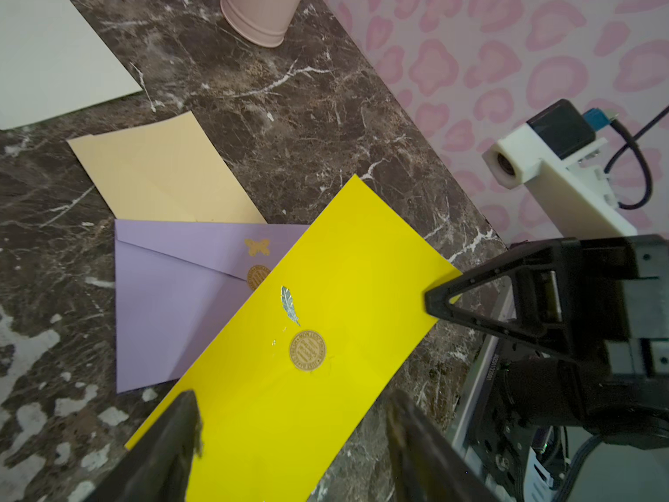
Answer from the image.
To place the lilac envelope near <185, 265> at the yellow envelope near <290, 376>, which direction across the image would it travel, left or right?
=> right
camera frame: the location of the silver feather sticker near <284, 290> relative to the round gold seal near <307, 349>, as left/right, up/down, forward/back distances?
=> 1.6 cm left, then 3.8 cm up, then 0.2 cm forward
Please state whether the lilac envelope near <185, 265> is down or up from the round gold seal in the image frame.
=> up
